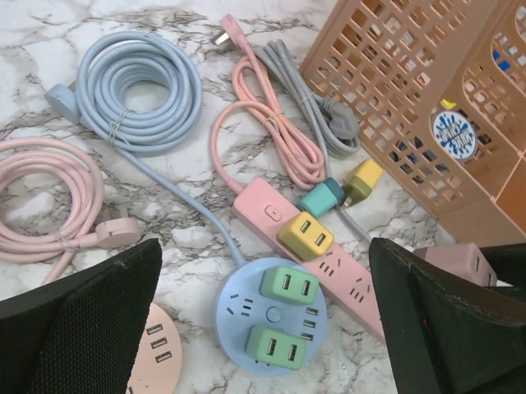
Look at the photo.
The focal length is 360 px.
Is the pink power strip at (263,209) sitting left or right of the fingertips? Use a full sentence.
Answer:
Relative to the end effector, the pink power strip at (263,209) falls on the left.
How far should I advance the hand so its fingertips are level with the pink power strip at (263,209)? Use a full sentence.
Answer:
The approach depth from the fingertips to the pink power strip at (263,209) is about 14.2 centimeters.
